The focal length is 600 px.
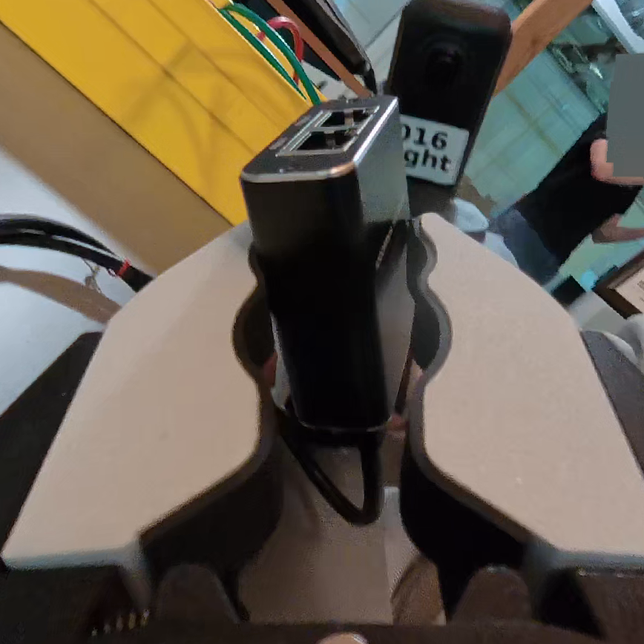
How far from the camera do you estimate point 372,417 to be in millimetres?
122

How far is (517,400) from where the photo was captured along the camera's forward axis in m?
0.08

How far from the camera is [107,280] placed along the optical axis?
26.4 centimetres

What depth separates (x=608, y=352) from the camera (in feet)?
0.29

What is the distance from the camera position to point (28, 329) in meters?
0.21

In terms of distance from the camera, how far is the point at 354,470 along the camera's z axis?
314 millimetres

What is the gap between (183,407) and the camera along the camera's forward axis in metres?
0.08
